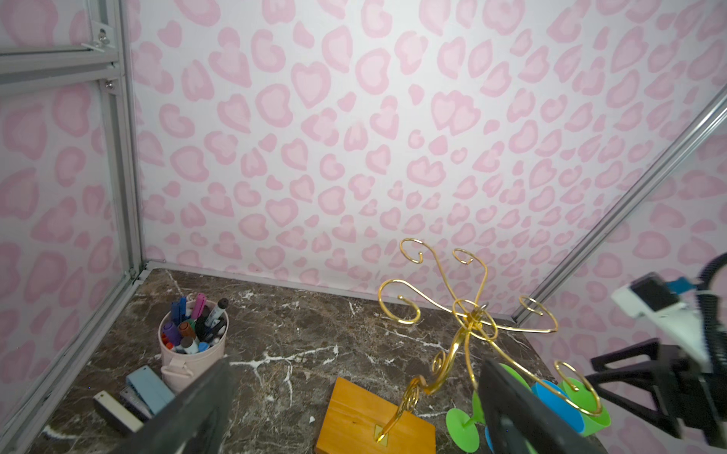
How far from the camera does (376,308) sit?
72.8 cm

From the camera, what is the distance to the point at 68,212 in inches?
15.00

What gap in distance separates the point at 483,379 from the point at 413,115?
0.528 metres

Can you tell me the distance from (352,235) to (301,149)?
24.2 centimetres

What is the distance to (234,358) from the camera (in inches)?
19.07

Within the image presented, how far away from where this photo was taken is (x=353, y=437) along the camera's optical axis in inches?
17.48

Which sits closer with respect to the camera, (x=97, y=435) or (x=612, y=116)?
(x=97, y=435)

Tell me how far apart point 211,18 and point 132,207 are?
0.363 m

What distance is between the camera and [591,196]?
0.741m

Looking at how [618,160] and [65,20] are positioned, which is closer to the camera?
[65,20]

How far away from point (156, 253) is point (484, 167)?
81.4 centimetres

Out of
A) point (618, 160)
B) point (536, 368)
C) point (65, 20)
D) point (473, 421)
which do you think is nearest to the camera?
point (65, 20)

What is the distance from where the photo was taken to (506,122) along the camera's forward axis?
1.933ft

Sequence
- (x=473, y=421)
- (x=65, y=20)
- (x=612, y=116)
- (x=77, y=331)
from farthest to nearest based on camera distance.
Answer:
(x=612, y=116) > (x=473, y=421) > (x=77, y=331) > (x=65, y=20)

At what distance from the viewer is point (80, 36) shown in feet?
1.109

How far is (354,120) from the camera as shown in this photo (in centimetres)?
52.3

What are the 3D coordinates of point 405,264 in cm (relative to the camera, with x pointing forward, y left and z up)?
(75.4, -12.1, -10.2)

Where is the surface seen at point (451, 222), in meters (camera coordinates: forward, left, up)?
(0.705, -0.237, 0.013)

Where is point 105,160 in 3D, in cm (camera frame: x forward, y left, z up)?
(43.3, 45.7, 11.1)

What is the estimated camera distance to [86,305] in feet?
1.517

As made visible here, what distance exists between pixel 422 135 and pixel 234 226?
0.471 m

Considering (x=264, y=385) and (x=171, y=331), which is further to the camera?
(x=264, y=385)

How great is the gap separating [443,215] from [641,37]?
19.91 inches
